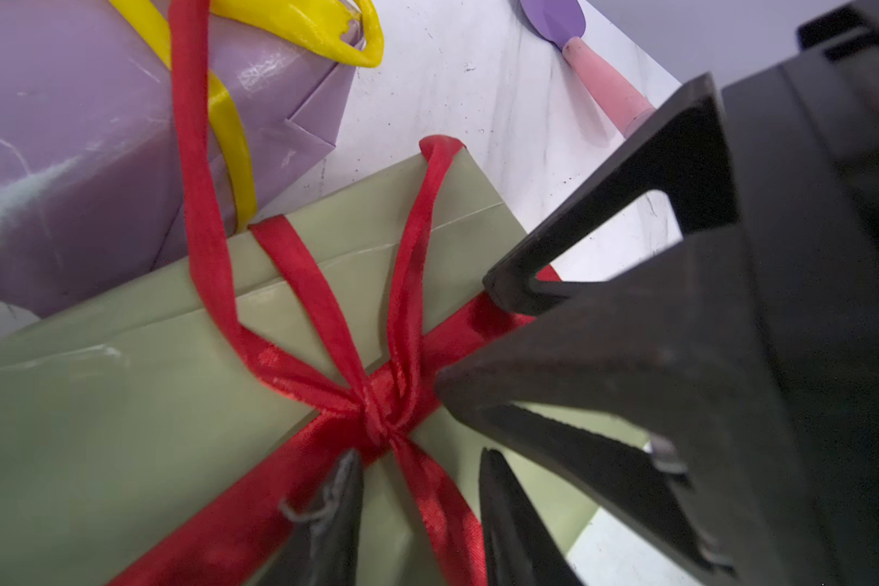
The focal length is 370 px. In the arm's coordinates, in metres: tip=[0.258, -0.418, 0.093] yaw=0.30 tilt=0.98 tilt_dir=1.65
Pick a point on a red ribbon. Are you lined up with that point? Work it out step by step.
Red ribbon: at (208, 557)
Where the gripper would land if it went straight down: (422, 470)
Gap right in the picture: about -0.049 m
Gap up in the picture: about -0.015 m
Picture right, in the arm's axes = (cos(yaw), sin(yaw)) = (cos(0.30), sin(0.30)) = (0.955, 0.296)
Picture up, in the arm's axes = (-sin(yaw), cos(yaw)) = (-0.296, 0.955)
Move = gap right * picture right + gap up * picture up = -0.049 * (0.955, 0.296) + (-0.015) * (-0.296, 0.955) = (-0.042, -0.029) m
Target = tip + move = (0.258, -0.418) + (-0.042, -0.029) = (0.216, -0.447) m
Length of the move = sqrt((-0.042)^2 + (-0.029)^2) = 0.051 m
Lined up (within 0.02 m)? 0.051 >= 0.02, so no
